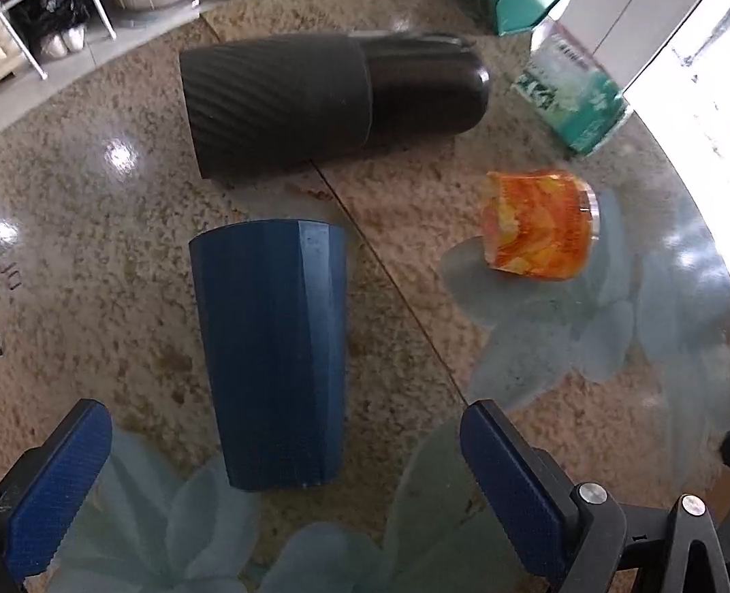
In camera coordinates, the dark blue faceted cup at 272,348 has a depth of 16.7 cm.
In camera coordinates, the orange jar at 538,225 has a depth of 20.4 cm.
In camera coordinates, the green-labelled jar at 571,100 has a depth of 24.5 cm.
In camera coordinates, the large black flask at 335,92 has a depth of 19.1 cm.
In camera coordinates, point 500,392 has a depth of 24.1 cm.
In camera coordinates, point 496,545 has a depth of 22.1 cm.
